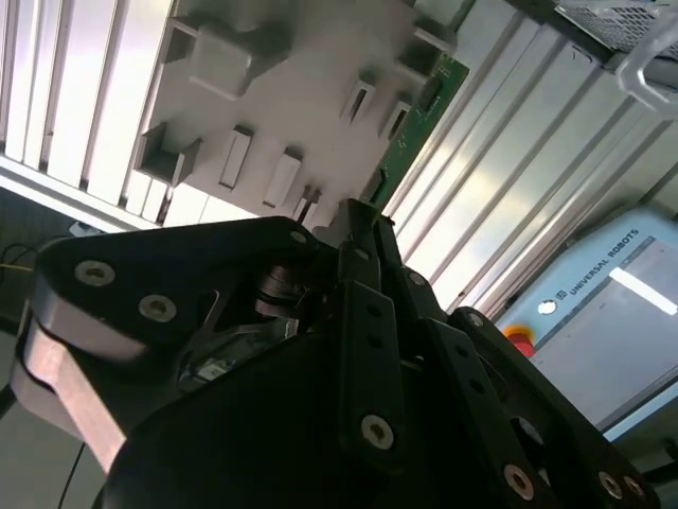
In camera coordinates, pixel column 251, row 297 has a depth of 11.1 cm.
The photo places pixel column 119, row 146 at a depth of 38.9 cm.
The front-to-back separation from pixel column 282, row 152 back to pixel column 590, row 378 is 9.3 cm.
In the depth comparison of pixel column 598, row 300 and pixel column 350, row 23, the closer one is pixel column 350, row 23.
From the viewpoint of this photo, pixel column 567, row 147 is 36.4 cm away.
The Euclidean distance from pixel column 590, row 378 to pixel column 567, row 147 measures 26.7 cm.
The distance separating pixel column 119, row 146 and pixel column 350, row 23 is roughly 23.7 cm.
